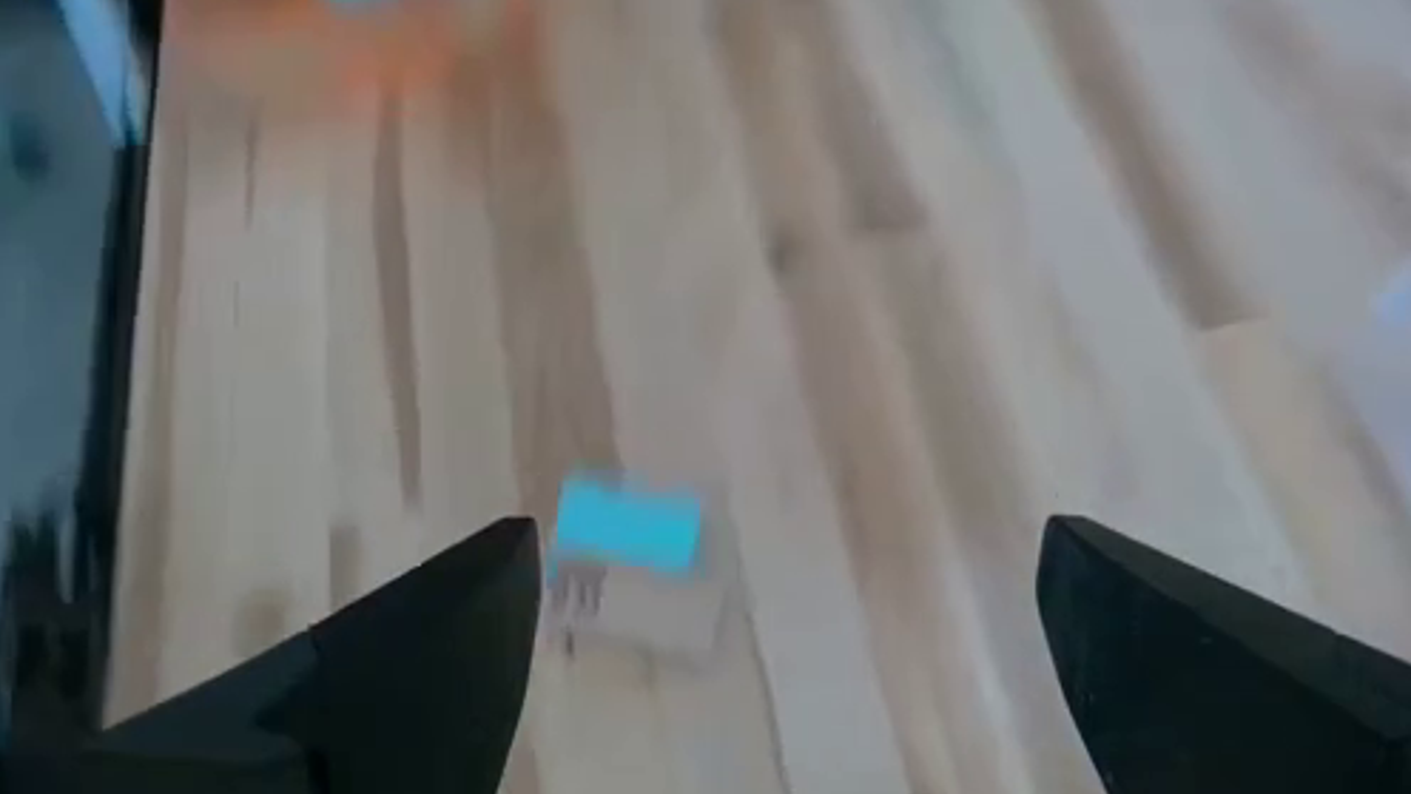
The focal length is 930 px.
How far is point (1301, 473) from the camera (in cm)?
39.1
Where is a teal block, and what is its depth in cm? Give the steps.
Location: (630, 530)
Endpoints: (560, 518), (701, 534)
Span in the image = √((701 − 560)² + (534 − 518)²) = 142 px
Real span ≈ 6.1 cm
Depth = focal length × real span ÷ span in the image = 930 × 6.1 ÷ 142 = 40.0 cm
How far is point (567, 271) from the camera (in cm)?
46.9
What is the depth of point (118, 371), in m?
0.464
